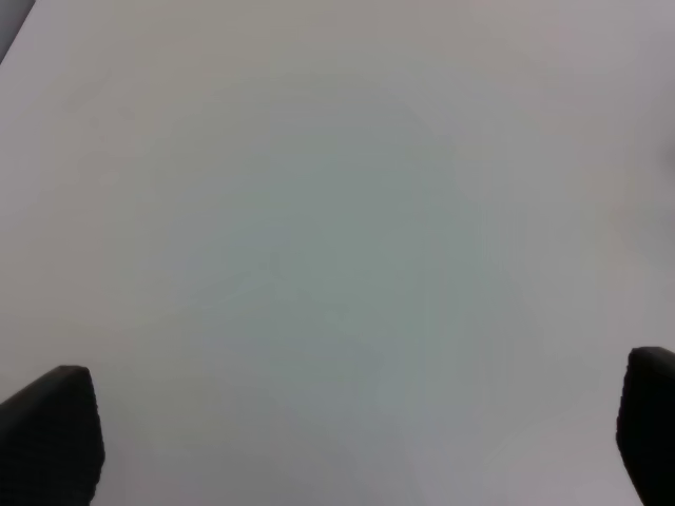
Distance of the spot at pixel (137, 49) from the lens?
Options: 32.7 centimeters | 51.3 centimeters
51.3 centimeters
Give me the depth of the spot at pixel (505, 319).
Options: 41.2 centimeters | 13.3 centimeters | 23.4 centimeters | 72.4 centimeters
41.2 centimeters
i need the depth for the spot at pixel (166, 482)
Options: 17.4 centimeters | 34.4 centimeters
34.4 centimeters
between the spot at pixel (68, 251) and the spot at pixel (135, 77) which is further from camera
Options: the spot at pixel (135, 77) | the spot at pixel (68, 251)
the spot at pixel (135, 77)
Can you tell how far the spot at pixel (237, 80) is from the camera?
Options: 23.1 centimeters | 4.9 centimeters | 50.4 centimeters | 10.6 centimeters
50.4 centimeters
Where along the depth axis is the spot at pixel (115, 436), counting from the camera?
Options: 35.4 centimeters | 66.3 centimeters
35.4 centimeters
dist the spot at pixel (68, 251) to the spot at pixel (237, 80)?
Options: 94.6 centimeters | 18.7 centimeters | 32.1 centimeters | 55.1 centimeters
18.7 centimeters
